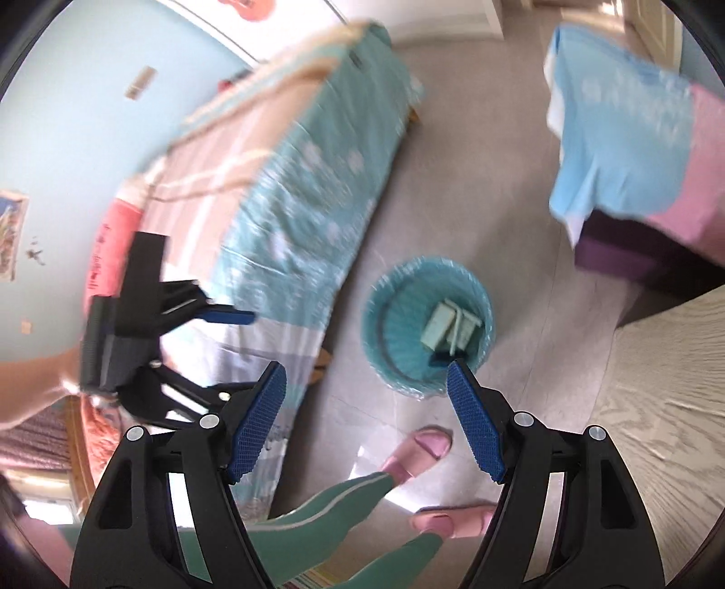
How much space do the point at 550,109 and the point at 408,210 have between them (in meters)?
0.520

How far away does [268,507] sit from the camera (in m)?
0.657

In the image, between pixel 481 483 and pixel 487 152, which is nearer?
pixel 481 483

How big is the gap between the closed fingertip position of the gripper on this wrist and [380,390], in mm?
652

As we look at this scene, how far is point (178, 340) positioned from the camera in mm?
555

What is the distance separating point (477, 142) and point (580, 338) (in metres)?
0.653

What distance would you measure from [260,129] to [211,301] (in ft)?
1.734

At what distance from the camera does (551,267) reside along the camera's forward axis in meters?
0.581

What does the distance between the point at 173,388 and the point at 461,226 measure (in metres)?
0.742

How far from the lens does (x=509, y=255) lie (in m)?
0.643

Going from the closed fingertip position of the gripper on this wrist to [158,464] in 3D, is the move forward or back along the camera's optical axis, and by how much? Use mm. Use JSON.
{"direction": "back", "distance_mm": 73}

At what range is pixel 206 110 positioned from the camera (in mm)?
1001

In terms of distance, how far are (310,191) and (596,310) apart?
72.8 centimetres

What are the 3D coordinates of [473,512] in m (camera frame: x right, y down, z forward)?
(0.265, 0.539, 0.499)

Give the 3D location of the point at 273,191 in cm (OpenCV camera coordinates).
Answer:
(-18.4, -20.6, 50.1)

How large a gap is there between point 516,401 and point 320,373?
1.850 feet

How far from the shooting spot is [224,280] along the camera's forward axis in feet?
1.610

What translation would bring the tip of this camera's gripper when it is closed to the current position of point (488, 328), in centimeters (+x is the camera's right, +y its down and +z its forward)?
(18.8, 1.4, 27.3)

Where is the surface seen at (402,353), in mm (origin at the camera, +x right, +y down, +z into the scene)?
(76, 123, 590)

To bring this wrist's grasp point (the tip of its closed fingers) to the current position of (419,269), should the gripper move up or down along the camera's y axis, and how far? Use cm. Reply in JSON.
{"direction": "up", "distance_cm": 8.5}

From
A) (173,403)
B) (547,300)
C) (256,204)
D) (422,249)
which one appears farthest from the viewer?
(422,249)

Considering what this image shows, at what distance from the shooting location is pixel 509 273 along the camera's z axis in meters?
0.635

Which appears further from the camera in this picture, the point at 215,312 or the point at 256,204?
the point at 256,204

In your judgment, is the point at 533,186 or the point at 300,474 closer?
the point at 533,186

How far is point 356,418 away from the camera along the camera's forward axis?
29.82 inches

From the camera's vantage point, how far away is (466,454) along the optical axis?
58.5 centimetres

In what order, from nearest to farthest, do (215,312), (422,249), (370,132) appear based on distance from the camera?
(215,312)
(370,132)
(422,249)
